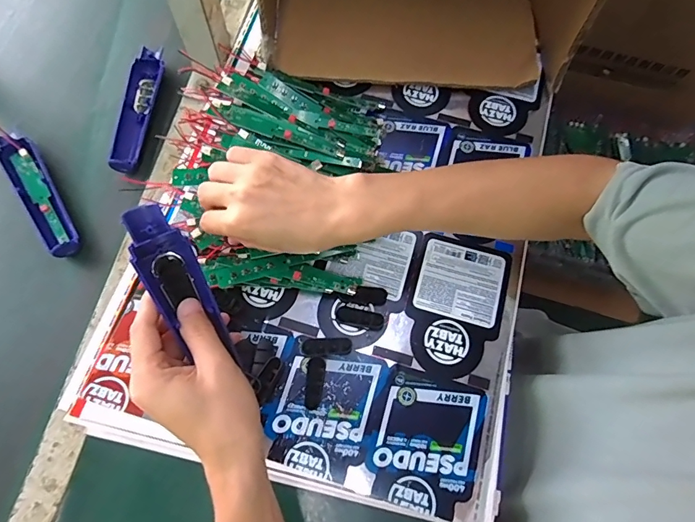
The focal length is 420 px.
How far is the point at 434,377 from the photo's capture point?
402 millimetres

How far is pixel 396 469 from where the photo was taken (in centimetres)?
37.3

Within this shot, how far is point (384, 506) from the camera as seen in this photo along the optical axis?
368mm

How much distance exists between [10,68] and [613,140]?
3.614 feet

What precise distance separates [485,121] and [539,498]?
396 mm

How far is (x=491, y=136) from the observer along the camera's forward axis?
49.0 centimetres

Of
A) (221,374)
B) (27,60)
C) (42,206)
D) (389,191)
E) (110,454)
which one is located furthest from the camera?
(27,60)

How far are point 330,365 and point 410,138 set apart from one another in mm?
275

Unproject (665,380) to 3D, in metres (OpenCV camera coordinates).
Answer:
(0.220, 0.082, 0.290)

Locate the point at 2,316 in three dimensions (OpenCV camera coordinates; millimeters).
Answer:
(-352, 56, 429)

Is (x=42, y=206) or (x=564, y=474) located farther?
(x=42, y=206)

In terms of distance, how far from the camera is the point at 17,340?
1.406 feet

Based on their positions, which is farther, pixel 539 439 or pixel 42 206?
pixel 42 206

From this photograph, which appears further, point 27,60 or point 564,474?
point 27,60

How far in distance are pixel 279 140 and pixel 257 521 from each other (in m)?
0.325

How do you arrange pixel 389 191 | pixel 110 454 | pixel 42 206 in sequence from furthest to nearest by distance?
1. pixel 42 206
2. pixel 110 454
3. pixel 389 191

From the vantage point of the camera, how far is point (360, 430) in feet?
1.260

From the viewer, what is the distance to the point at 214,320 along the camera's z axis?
317 millimetres

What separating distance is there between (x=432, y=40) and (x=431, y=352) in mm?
443

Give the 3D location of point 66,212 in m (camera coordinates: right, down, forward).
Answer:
(-0.305, -0.053, 0.457)

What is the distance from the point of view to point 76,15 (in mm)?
566

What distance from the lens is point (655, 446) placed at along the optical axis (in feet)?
0.908

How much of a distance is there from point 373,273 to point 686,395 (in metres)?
0.264
